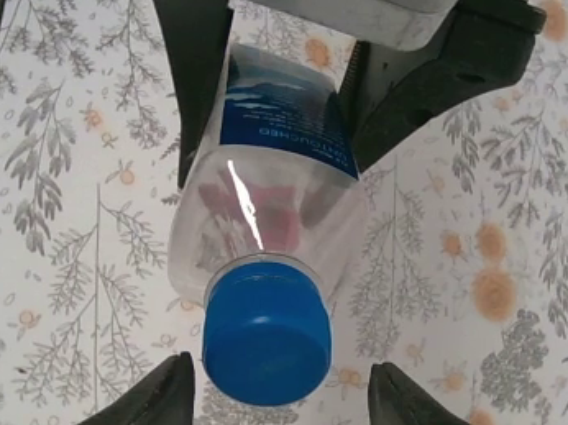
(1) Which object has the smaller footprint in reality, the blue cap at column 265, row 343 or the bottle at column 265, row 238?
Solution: The blue cap.
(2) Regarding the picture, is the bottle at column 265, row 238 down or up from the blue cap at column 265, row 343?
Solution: Up.
